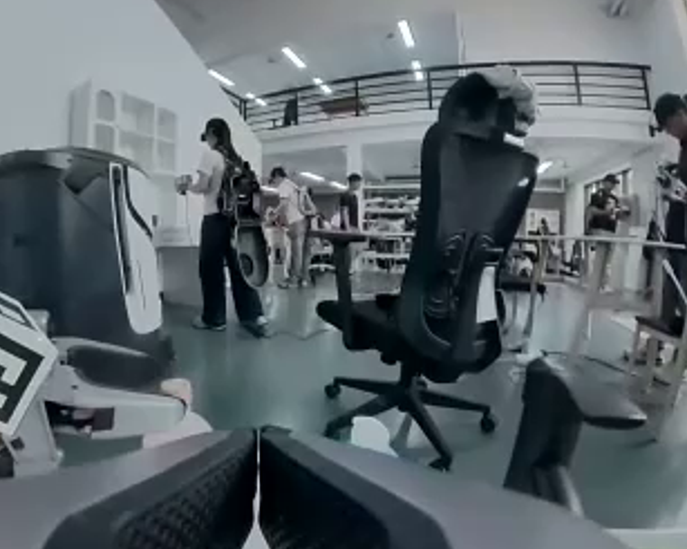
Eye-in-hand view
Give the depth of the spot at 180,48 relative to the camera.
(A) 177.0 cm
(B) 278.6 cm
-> (B) 278.6 cm
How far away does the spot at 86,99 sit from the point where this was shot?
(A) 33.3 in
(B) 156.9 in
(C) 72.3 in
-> (C) 72.3 in
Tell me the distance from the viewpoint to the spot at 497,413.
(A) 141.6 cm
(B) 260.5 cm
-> (A) 141.6 cm
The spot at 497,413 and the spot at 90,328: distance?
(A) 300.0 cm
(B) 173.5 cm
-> (B) 173.5 cm
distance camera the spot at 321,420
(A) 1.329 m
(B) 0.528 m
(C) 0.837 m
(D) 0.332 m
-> (A) 1.329 m
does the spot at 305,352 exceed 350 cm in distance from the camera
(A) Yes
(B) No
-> (B) No
